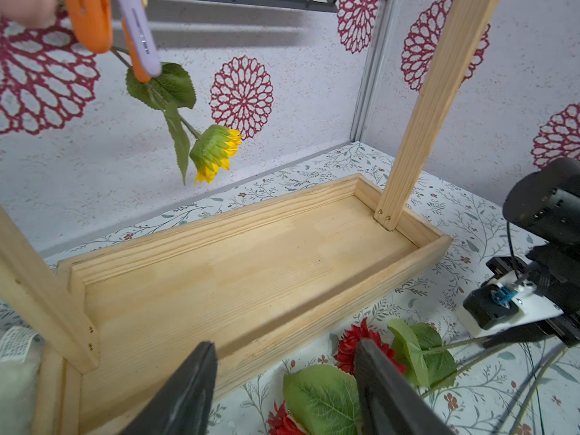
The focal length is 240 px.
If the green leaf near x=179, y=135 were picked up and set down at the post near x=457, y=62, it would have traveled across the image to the right.
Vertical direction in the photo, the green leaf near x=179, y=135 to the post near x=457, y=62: up.
